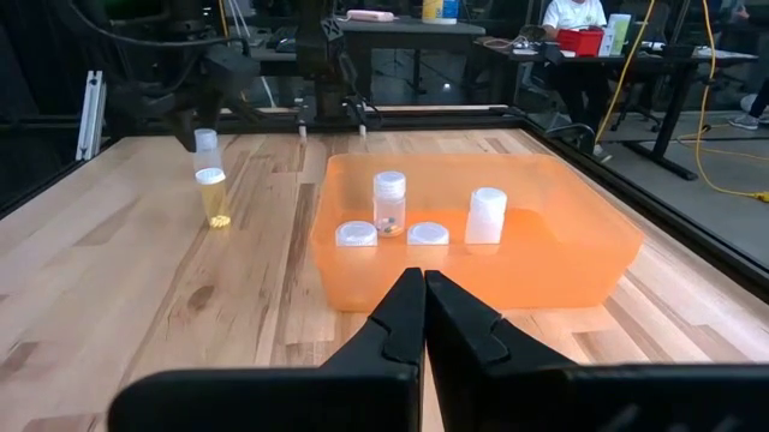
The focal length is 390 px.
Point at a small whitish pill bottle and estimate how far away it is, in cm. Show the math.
Location: (391, 179)
Endpoints: (374, 204), (405, 204)
Size in the image = 405 - 374 = 31 px
Actual size ≈ 3.1 cm
Distance from the camera = focal length · actual size / size in the image = 390 · 3.1 / 31 = 39.0 cm
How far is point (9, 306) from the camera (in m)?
0.313
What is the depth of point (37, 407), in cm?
23.7
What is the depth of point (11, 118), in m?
0.666
